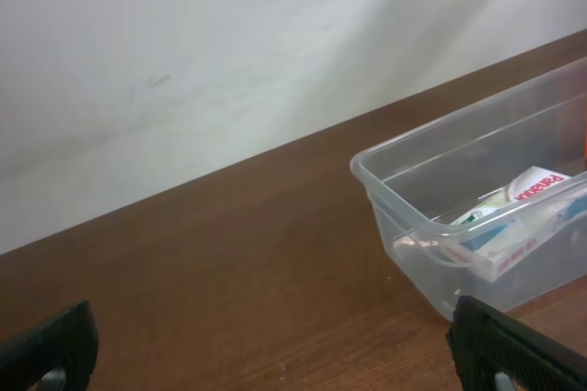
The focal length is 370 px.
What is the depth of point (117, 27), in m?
0.511
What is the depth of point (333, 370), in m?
0.264
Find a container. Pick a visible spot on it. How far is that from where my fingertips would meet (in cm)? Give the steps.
Where the fingertips would meet: pixel (273, 318), depth: about 9.5 cm
Container: pixel (428, 172), depth: about 33.4 cm
Forward = object depth - fingertip depth = 33.4 - 9.5 = 23.9 cm
Right of the fingertips: about 13.9 cm
Down from the fingertips: about -4.8 cm
Straight-line distance = sqrt(forward^2 + right^2 + down^2) = sqrt(23.9^2 + 13.9^2 + (-4.8)^2) = 28.1 cm
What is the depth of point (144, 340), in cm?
34.7
